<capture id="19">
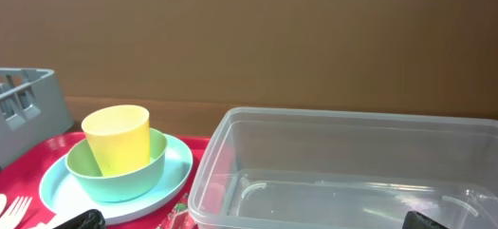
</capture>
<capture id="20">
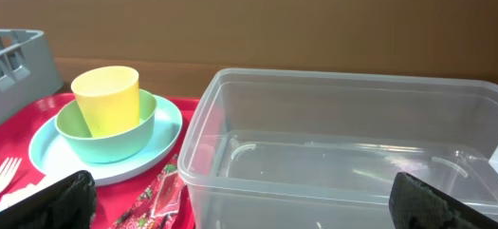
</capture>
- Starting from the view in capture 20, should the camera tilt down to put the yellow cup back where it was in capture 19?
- no
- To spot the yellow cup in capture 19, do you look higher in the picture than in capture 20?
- no
